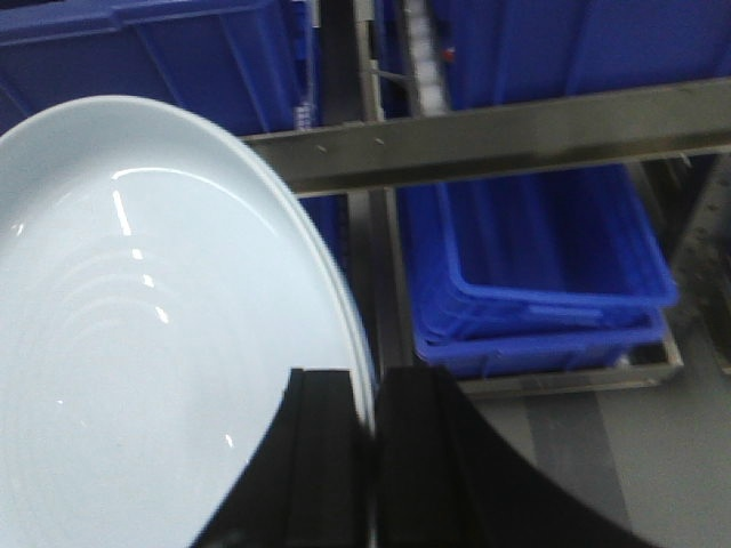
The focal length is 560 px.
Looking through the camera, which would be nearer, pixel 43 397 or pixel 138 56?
pixel 43 397

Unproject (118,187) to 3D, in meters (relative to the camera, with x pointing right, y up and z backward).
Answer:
(-0.068, 0.019, -0.159)

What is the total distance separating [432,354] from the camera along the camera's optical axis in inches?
38.78

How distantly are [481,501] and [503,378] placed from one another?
105.5 cm

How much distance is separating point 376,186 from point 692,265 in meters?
0.681

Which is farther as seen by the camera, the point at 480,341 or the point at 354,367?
the point at 480,341

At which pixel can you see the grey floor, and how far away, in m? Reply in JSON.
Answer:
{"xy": [640, 458], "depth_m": 0.991}

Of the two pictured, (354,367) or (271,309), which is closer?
(354,367)

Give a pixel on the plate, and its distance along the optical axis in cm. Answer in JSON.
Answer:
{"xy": [150, 344], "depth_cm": 15.5}

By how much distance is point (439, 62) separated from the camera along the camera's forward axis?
538 mm

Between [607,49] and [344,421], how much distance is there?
46.6 cm

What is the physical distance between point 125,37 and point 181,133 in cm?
39.4

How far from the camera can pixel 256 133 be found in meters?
0.579

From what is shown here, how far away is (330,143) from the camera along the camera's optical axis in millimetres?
582

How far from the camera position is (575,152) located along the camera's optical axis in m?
0.575

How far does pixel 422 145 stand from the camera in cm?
59.7

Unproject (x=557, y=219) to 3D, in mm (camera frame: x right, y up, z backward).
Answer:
(408, 75, -1205)

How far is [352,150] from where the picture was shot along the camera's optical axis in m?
0.589

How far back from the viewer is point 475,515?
0.071m
